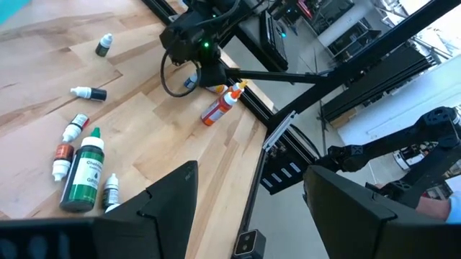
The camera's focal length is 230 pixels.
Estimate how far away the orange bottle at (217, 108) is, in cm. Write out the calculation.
True size ~ 11.2 cm
Edges: (203, 122), (239, 89)
Size in pixels = sqrt((239 - 203)**2 + (122 - 89)**2) = 49 px
Depth = focal length * true size / size in pixels = 230 * 11.2 / 49 = 52.6 cm
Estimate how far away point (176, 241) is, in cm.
7.5
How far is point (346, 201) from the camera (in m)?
0.074
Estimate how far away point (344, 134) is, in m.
3.843
